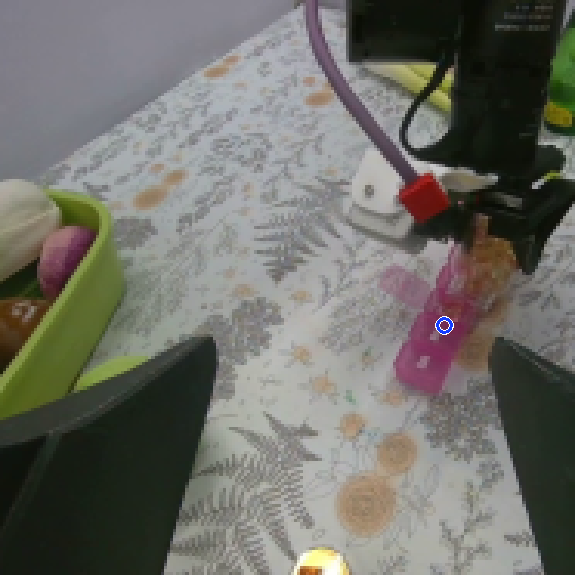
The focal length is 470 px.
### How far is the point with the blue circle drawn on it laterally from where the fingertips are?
right: 69 mm

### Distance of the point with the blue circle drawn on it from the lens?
371 mm

